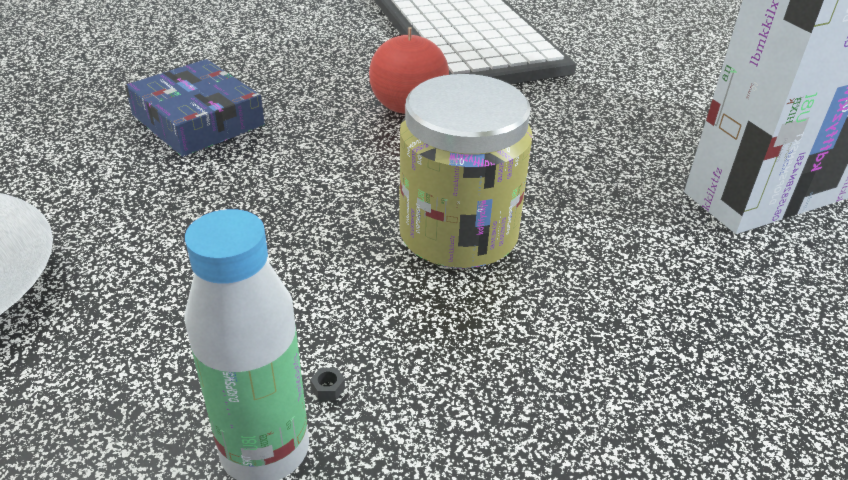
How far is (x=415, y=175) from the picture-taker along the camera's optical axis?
0.444 m

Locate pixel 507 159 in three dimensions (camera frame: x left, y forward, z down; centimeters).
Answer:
(-4.9, 42.9, -4.7)

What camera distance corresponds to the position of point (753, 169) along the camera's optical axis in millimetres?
486

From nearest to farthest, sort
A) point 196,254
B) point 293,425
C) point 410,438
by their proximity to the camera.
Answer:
point 196,254 → point 293,425 → point 410,438

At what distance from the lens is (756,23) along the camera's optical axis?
455 mm

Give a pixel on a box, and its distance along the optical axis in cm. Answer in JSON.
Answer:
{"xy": [195, 106], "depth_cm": 57.7}

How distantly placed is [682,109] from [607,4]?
0.239 meters

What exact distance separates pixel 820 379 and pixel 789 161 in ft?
0.497

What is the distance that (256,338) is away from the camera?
29.7 cm

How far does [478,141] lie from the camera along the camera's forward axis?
0.417 metres

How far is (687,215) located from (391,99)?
24.8cm

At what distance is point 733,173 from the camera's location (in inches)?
19.81

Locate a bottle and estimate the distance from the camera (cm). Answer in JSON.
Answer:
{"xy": [245, 348], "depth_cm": 29.6}

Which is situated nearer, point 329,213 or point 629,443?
point 629,443

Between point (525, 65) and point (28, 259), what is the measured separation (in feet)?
1.447

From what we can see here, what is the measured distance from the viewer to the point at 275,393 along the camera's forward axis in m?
0.321

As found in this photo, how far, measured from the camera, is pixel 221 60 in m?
0.703

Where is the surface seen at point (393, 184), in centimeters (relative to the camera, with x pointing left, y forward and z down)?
(2.3, 55.2, -4.1)

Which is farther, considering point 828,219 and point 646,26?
point 646,26
